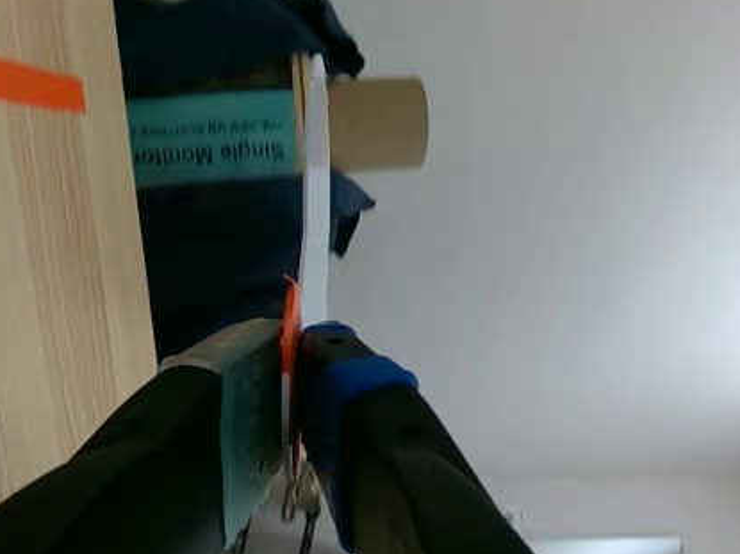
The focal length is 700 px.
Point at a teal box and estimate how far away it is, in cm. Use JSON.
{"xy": [193, 138], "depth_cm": 54.3}
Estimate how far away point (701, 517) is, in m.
2.249
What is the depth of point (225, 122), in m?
0.543
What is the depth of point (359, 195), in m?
0.664
